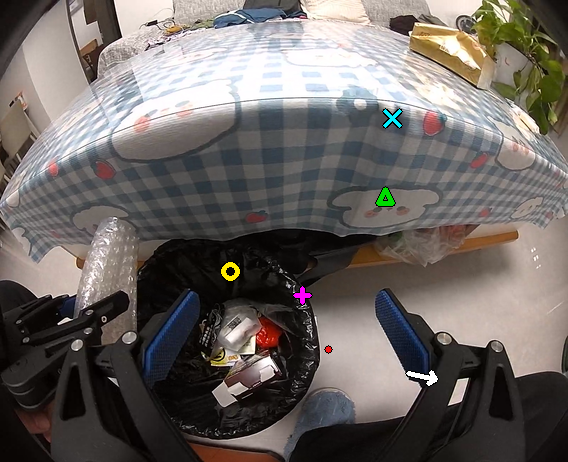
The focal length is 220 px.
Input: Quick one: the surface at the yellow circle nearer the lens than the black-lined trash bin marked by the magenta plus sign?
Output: no
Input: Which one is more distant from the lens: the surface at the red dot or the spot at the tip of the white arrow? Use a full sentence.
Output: Of the two, the surface at the red dot and the spot at the tip of the white arrow, the farther is the surface at the red dot.
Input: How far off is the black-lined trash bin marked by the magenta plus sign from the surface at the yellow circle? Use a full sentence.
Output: The distance separating the surface at the yellow circle and the black-lined trash bin marked by the magenta plus sign is roughly 5.8 in.
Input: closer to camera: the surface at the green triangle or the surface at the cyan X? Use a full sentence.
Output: Comparing how far the surface at the green triangle and the surface at the cyan X are from the camera, the nearer is the surface at the cyan X.
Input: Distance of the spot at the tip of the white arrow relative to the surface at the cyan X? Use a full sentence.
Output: The surface at the cyan X and the spot at the tip of the white arrow are 5.7 in apart.
